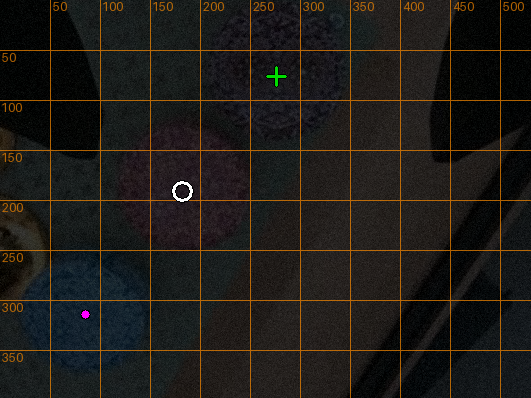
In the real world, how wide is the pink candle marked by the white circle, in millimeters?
62 millimetres

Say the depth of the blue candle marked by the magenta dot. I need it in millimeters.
Estimated at 296 millimetres.

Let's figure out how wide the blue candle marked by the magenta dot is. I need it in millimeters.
Around 66 millimetres across.

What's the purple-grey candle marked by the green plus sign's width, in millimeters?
Approximately 62 millimetres.

